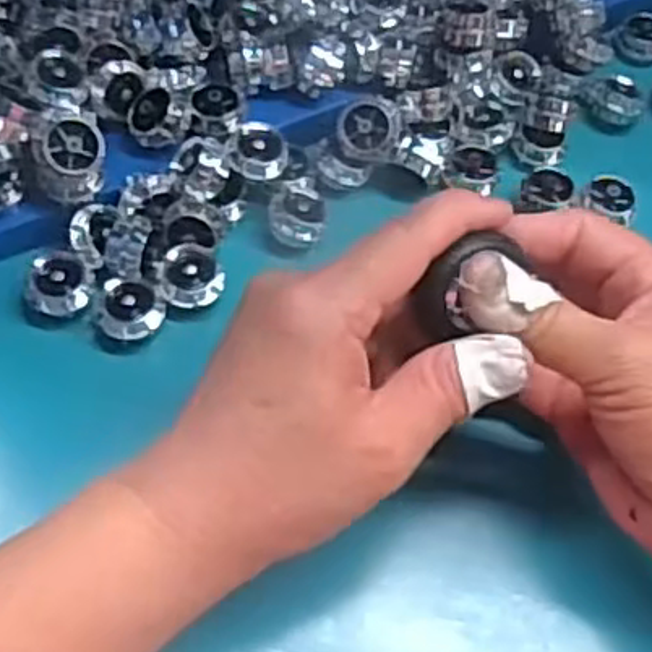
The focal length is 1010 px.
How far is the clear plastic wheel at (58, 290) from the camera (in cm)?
37.7
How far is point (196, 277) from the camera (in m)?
0.375
